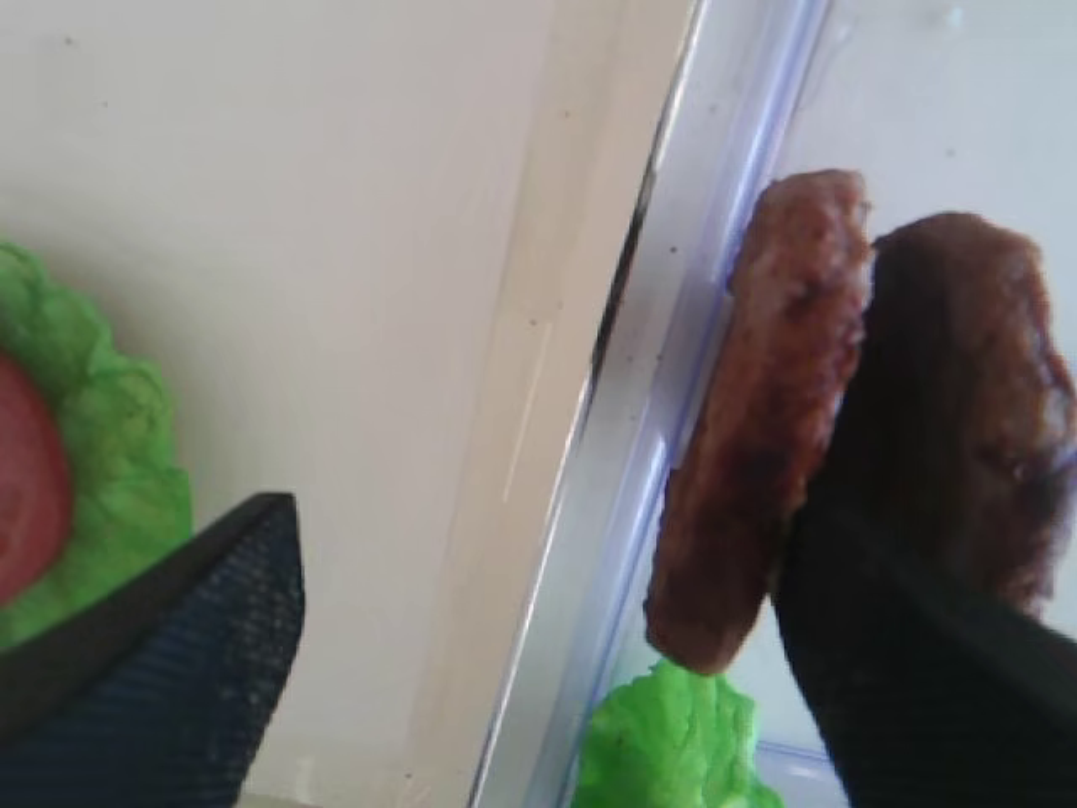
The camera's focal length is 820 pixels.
> Nudging the patty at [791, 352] so it sits further from the image's vertical centre line means moving it which way, right or left?
right
> Would taping a card over the right half of the image leave the patty mostly uncovered?
no
